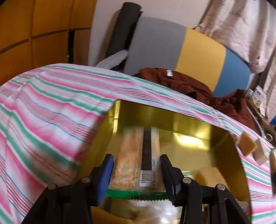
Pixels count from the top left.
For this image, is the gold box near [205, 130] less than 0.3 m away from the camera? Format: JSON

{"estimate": true}

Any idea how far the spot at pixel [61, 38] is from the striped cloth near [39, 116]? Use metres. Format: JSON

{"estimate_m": 0.790}

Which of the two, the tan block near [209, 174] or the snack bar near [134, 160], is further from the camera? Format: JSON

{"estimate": "tan block"}

